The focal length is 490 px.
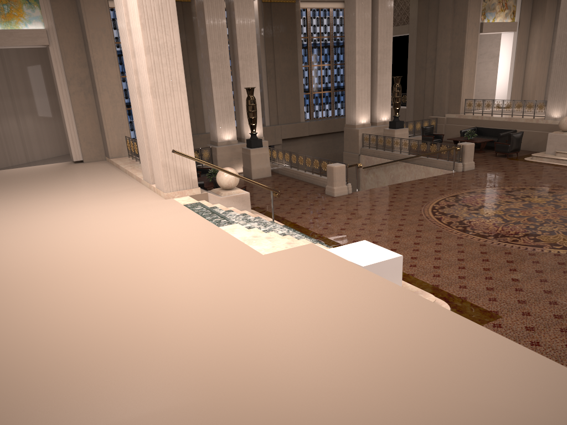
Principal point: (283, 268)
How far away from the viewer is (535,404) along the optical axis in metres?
3.36

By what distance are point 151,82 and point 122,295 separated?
511 centimetres

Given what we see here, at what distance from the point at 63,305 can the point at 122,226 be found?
9.83 feet

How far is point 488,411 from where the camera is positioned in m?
3.33

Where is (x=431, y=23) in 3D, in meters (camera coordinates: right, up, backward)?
(6.30, 10.43, -20.76)

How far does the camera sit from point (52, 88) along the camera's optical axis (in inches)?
792

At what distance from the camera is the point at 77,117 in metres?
14.3

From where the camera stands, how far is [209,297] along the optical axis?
528cm

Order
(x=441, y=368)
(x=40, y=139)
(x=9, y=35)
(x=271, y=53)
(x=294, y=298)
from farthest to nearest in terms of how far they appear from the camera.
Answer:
(x=271, y=53) > (x=40, y=139) > (x=9, y=35) > (x=294, y=298) > (x=441, y=368)

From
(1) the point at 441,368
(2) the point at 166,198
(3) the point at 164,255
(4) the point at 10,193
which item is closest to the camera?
(1) the point at 441,368

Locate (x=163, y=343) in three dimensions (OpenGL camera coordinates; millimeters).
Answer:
(-1094, -681, -4433)

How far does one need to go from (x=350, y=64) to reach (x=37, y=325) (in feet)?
54.8

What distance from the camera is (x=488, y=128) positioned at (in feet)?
62.2

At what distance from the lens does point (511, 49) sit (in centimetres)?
2193

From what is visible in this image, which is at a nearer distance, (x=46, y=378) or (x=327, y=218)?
(x=46, y=378)

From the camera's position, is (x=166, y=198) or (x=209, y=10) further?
(x=209, y=10)

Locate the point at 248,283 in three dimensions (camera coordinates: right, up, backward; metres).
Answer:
(-0.40, -0.17, -5.58)

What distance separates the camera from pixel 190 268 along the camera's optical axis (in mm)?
6140

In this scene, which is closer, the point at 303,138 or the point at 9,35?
the point at 9,35

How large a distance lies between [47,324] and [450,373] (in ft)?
12.7

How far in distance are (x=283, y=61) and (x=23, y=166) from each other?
12783 millimetres

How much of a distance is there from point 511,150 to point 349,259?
504 inches

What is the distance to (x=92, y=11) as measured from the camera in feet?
42.8
